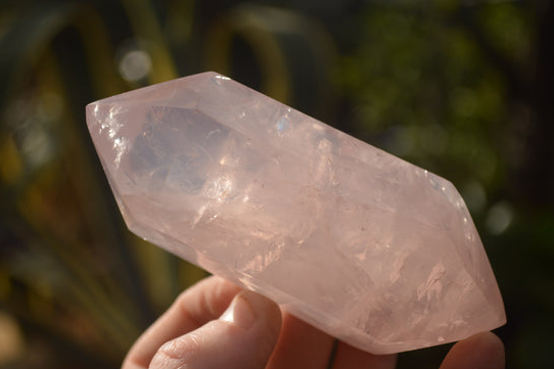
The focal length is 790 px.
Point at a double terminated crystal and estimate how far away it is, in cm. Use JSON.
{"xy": [295, 214], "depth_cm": 19.4}
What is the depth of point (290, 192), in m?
0.19
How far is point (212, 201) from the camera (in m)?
0.19
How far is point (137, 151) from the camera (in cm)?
19.0
